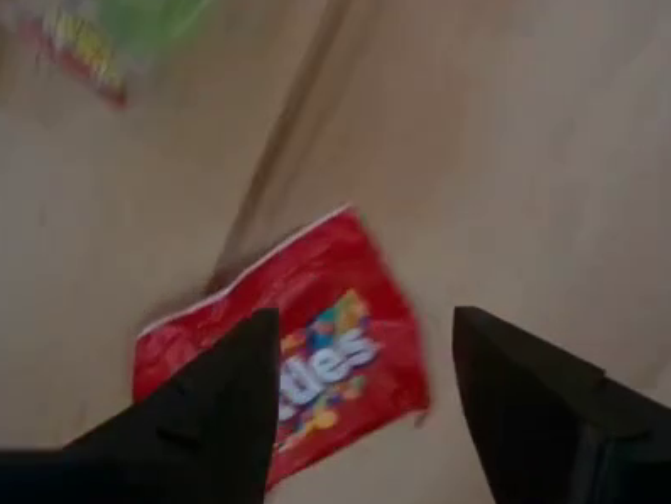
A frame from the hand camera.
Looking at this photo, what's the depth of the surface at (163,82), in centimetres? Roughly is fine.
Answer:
I'd say 13 cm.
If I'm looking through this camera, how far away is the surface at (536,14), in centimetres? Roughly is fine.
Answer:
That's 13 cm.
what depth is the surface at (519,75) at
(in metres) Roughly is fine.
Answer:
Close to 0.14 m.
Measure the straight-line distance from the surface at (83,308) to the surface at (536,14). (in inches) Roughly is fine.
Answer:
roughly 5 in
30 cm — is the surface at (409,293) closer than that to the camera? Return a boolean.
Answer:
true
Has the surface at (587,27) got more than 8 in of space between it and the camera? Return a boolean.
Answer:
false
